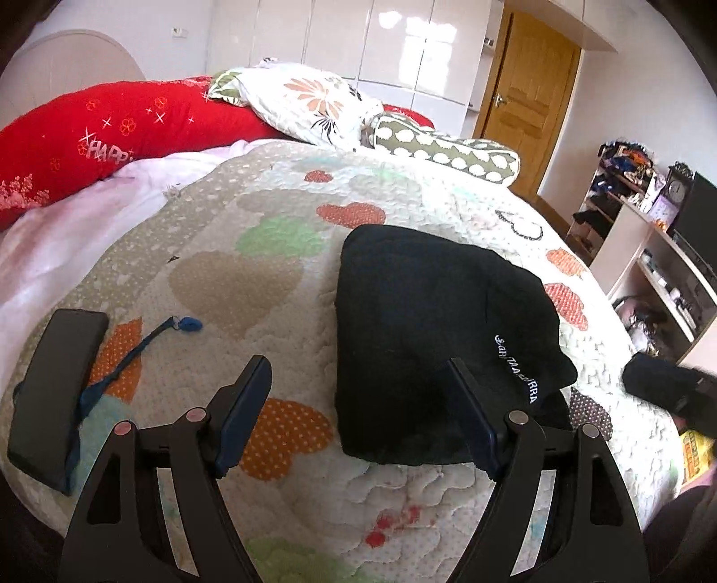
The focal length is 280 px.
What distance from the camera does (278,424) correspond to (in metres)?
0.15

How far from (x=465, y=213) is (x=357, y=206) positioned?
18.9cm

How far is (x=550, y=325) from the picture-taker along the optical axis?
18.8 cm

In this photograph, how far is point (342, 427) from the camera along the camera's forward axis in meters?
0.13

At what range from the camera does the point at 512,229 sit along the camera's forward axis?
0.41 m

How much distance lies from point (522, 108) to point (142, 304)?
3173 mm

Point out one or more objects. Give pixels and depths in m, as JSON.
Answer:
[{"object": "folded pants", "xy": [430, 331], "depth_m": 0.170}, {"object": "bedspread", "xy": [268, 287], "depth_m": 0.233}]

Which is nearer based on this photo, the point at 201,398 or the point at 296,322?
the point at 201,398

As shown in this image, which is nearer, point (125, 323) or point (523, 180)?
point (125, 323)

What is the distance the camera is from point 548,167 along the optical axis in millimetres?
2310

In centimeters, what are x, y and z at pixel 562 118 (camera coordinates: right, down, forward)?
(224.9, -189.4, 189.5)

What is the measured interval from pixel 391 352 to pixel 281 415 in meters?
0.08

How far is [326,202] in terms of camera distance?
1.222 feet

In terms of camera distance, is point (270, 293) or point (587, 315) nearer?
point (270, 293)

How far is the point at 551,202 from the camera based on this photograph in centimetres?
230.8

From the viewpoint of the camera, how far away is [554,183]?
224.9 cm

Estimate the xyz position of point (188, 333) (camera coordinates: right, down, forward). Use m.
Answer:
(-0.126, 0.030, 0.182)

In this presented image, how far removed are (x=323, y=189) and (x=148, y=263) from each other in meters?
0.27
